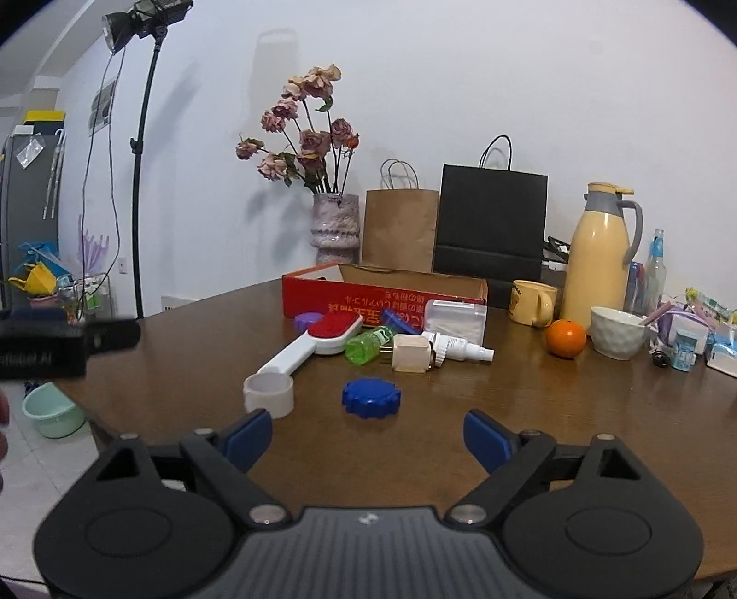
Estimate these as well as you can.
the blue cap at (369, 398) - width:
0.052m
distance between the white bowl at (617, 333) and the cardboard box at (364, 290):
0.414m
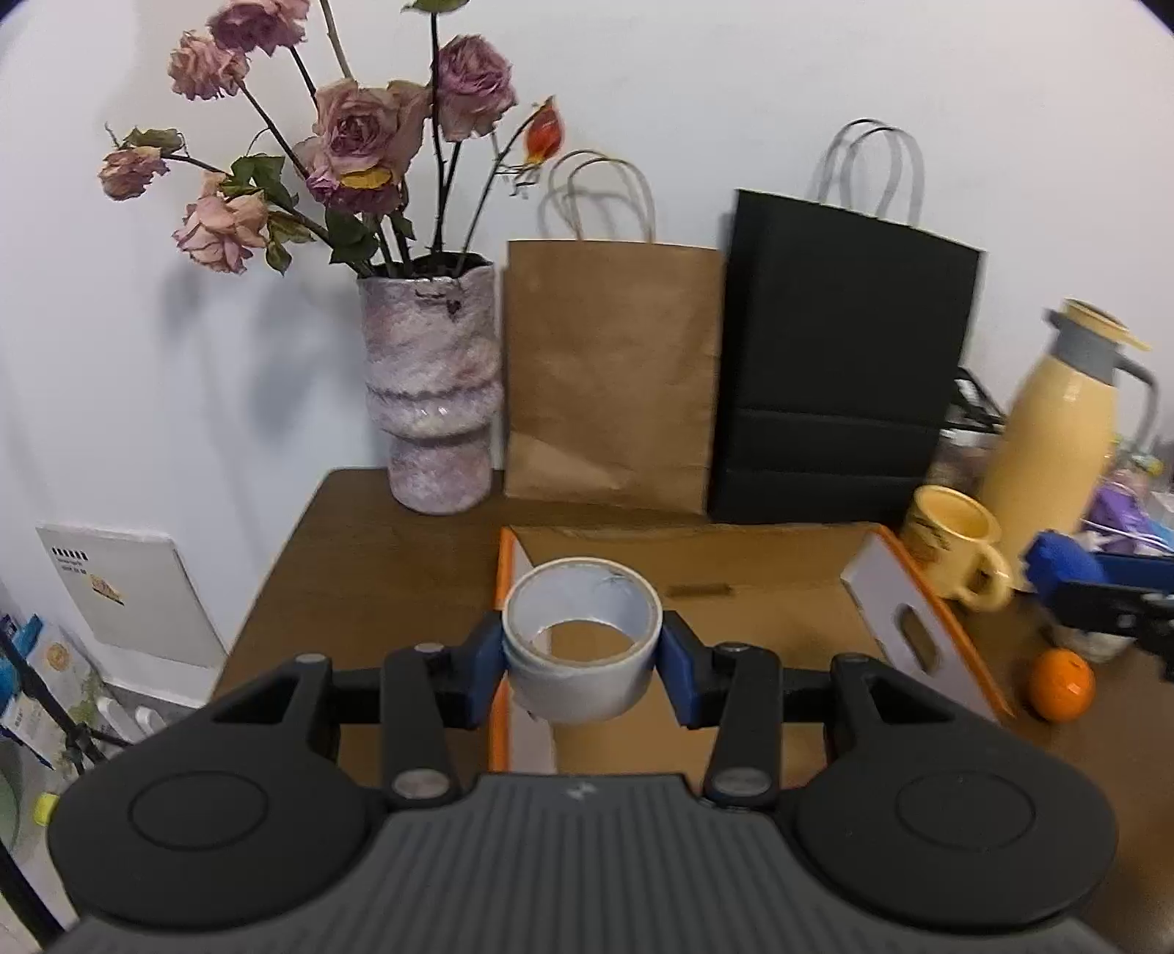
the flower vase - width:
0.126m
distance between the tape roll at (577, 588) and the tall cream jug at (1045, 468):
0.527m
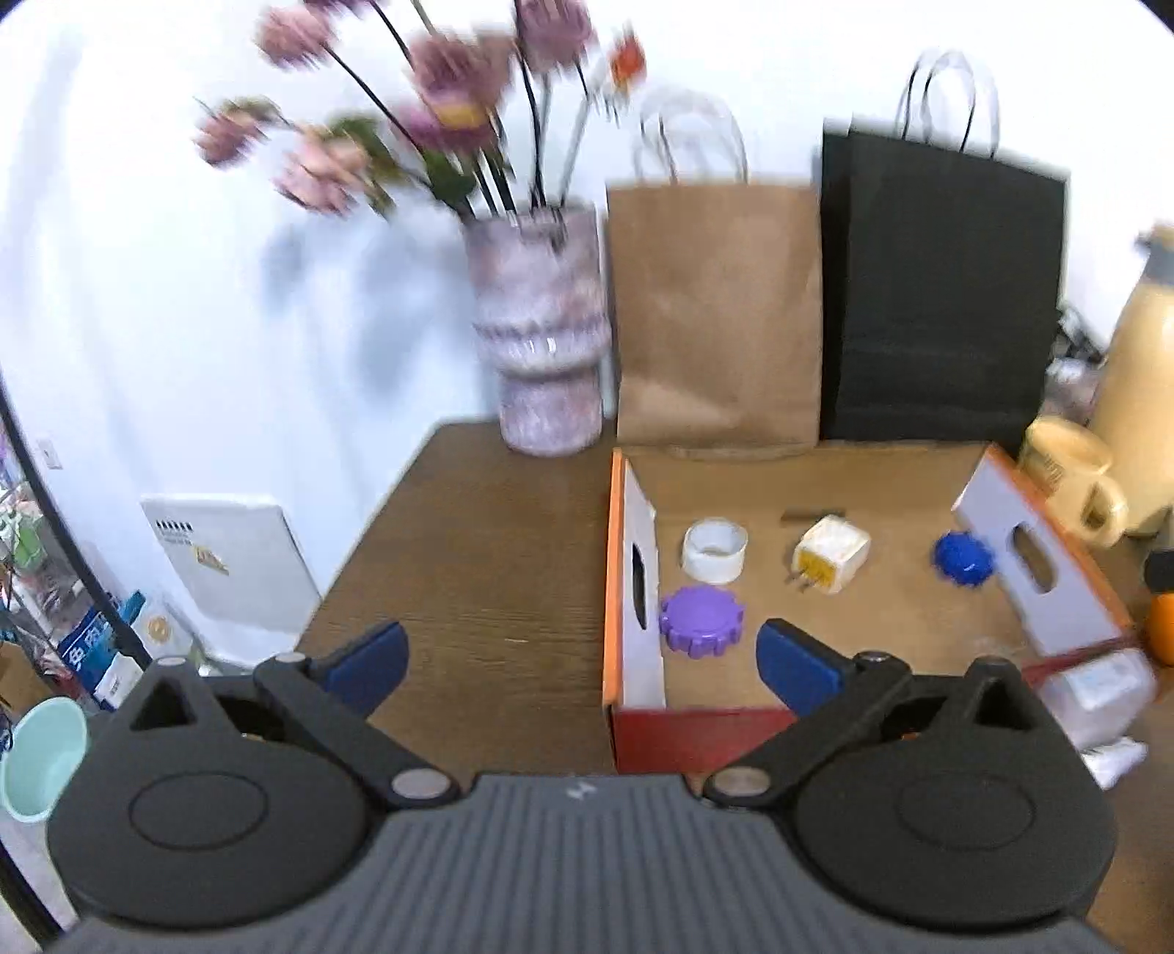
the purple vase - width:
0.122m
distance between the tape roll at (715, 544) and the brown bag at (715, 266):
0.260m
